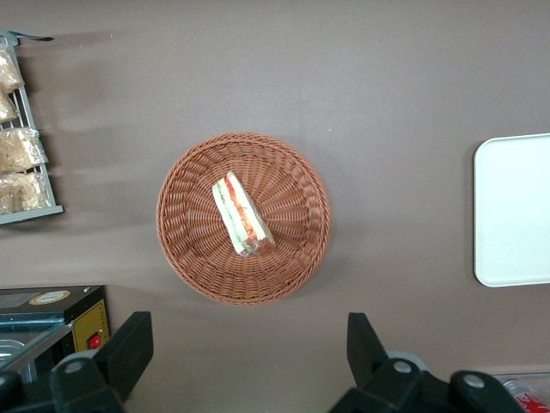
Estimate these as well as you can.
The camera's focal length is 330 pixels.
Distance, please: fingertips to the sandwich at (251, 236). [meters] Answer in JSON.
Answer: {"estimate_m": 0.325}
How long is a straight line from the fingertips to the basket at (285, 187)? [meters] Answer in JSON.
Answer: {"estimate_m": 0.436}
